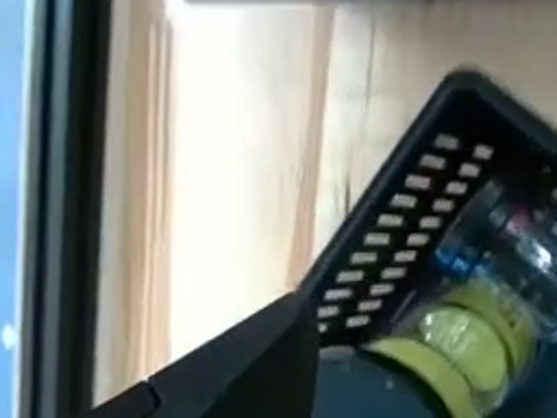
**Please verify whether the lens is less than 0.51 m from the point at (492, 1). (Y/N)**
Y

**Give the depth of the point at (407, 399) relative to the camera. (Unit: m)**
0.139

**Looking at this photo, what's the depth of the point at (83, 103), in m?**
0.280

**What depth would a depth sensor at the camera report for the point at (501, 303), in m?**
0.179

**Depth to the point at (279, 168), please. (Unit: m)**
0.251

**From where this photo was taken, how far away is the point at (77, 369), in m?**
0.298

